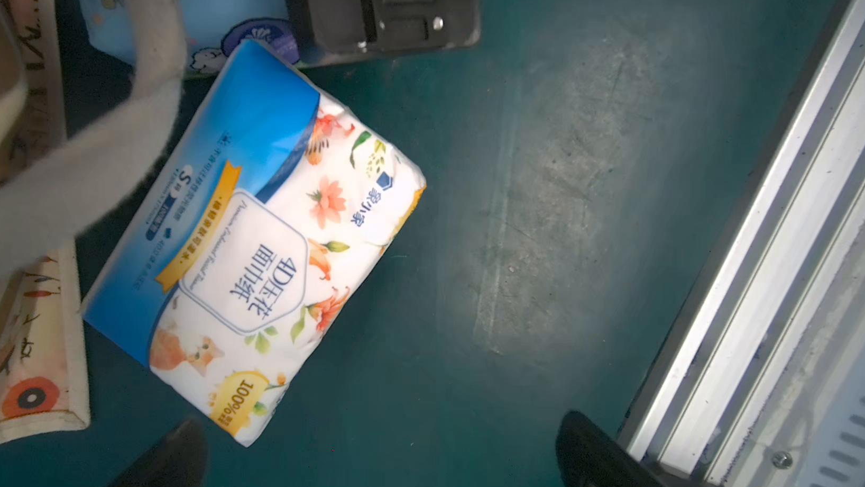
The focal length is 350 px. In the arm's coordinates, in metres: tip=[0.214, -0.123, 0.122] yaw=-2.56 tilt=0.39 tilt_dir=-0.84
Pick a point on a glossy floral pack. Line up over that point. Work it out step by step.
Glossy floral pack: at (281, 199)
Where the gripper would land: (392, 285)
Gap right in the image ≈ -0.037 m
Gap up in the image ≈ 0.051 m
Image right, in the arm's axes = (cos(yaw), sin(yaw)) = (cos(-2.56), sin(-2.56)) = (-0.836, -0.549)
Image up, in the arm's axes = (-sin(yaw), cos(yaw)) = (0.549, -0.836)
Move = gap right * image right + gap up * image up = -0.037 * (-0.836, -0.549) + 0.051 * (0.549, -0.836) = (0.059, -0.022) m
Target = tip + move = (0.214, -0.123) + (0.059, -0.022) = (0.273, -0.145) m
Length of the move = sqrt(0.059^2 + (-0.022)^2) = 0.063 m
Lined up already (within 0.02 m)? 0.063 >= 0.02, so no
